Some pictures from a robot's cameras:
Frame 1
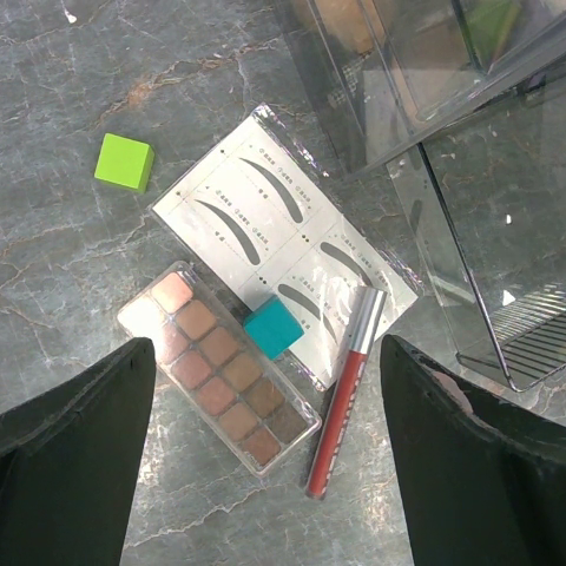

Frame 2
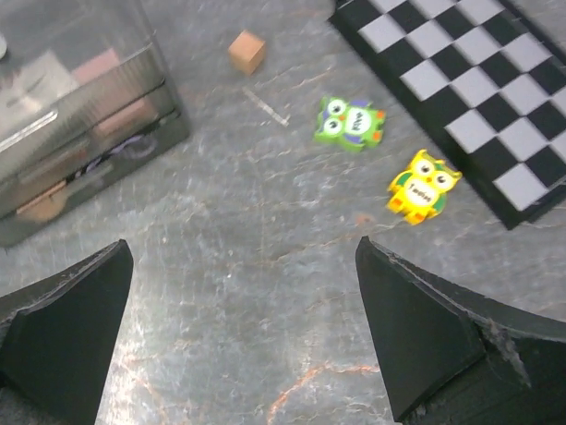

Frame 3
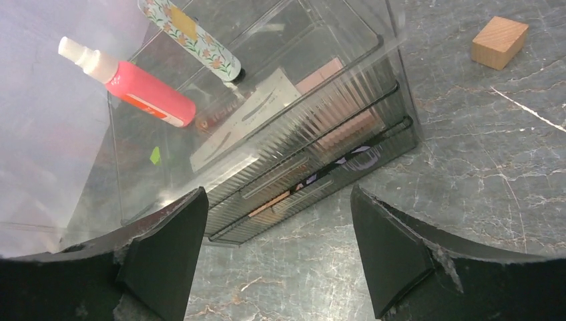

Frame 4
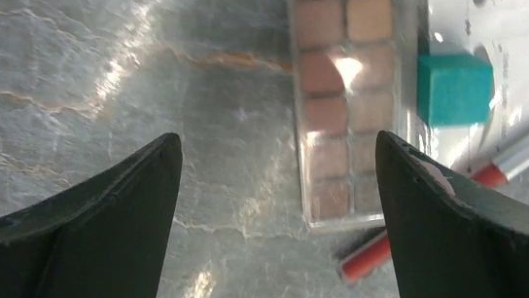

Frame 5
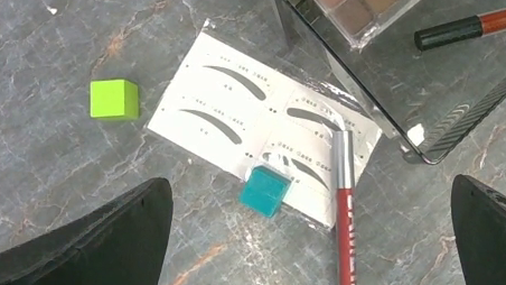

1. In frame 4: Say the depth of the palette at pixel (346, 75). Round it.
18 cm
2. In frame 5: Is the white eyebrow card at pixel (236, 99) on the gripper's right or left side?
Left
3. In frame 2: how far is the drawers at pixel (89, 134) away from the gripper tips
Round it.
26 cm
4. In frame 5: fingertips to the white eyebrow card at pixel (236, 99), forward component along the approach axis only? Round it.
16 cm
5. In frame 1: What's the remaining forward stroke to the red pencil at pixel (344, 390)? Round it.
6 cm
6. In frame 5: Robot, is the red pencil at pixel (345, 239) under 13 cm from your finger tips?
No
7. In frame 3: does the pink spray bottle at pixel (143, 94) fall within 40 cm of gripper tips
Yes
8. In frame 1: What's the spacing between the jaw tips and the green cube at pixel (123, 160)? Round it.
17 cm
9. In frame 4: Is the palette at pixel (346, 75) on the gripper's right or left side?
Right
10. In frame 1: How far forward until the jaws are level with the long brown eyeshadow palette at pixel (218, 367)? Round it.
7 cm
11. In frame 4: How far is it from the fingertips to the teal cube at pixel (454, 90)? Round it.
7 cm
